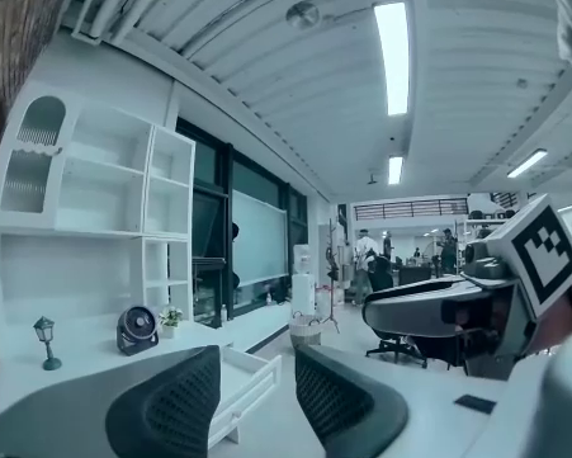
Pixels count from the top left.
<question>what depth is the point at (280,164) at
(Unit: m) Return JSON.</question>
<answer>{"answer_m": 3.100}</answer>
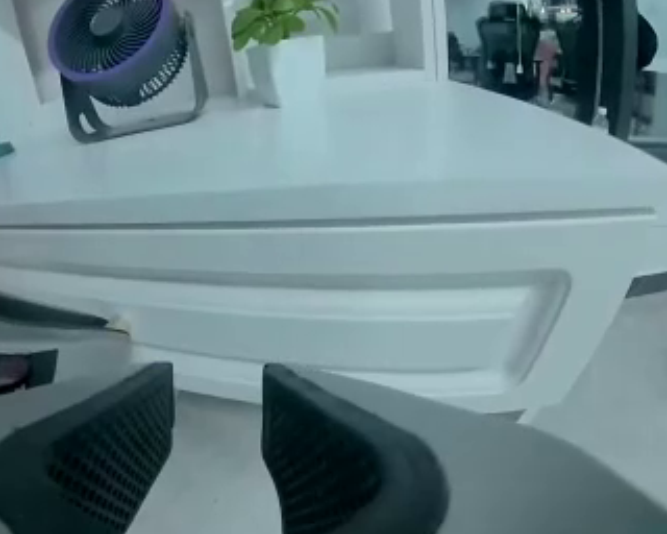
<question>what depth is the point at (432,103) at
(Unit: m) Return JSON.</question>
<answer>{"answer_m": 0.266}</answer>
